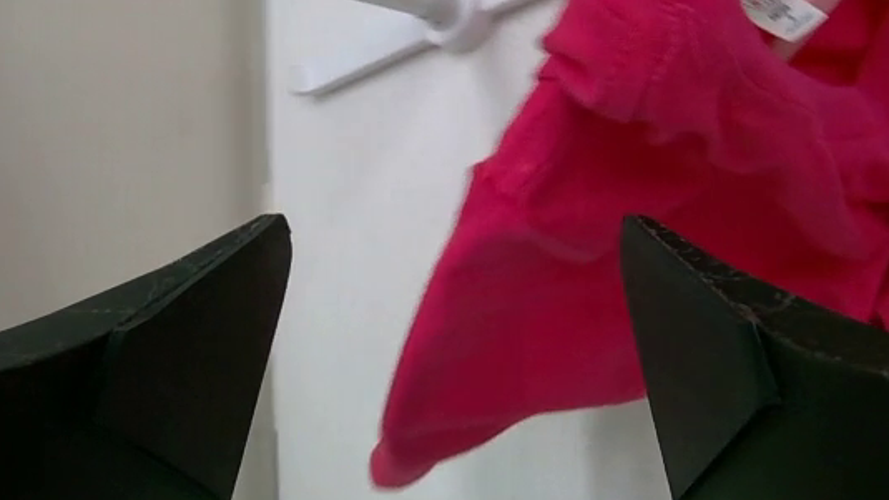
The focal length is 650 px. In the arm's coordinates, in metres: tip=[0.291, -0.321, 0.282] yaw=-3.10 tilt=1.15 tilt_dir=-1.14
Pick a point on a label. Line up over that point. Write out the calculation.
Label: at (775, 7)
Going straight down, the gripper lands at: (530, 229)
Error right in the picture ≈ 0.043 m
Error up in the picture ≈ 0.074 m
Picture right, in the arm's axes = (cos(yaw), sin(yaw)) = (cos(-3.10), sin(-3.10)) = (-0.999, -0.042)
Picture up, in the arm's axes = (-sin(yaw), cos(yaw)) = (0.042, -0.999)
Move = error right * picture right + error up * picture up = 0.043 * (-0.999, -0.042) + 0.074 * (0.042, -0.999) = (-0.040, -0.076) m
New position = tip + move = (0.291, -0.321) + (-0.040, -0.076) = (0.251, -0.397) m
Distance to move = sqrt((-0.040)^2 + (-0.076)^2) = 0.086 m
Lined up before the move (within 0.02 m)? 0.086 >= 0.02, so no
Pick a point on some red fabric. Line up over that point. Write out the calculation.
Red fabric: at (700, 107)
Going straight down, the gripper lands at: (530, 229)
Error right in the picture ≈ 0.039 m
Error up in the picture ≈ 0.031 m
Picture right, in the arm's axes = (cos(yaw), sin(yaw)) = (cos(-3.10), sin(-3.10)) = (-0.999, -0.042)
Picture up, in the arm's axes = (-sin(yaw), cos(yaw)) = (0.042, -0.999)
Move = error right * picture right + error up * picture up = 0.039 * (-0.999, -0.042) + 0.031 * (0.042, -0.999) = (-0.038, -0.033) m
New position = tip + move = (0.291, -0.321) + (-0.038, -0.033) = (0.253, -0.354) m
Distance to move = sqrt((-0.038)^2 + (-0.033)^2) = 0.050 m
Lined up before the move (within 0.02 m)? 0.050 >= 0.02, so no
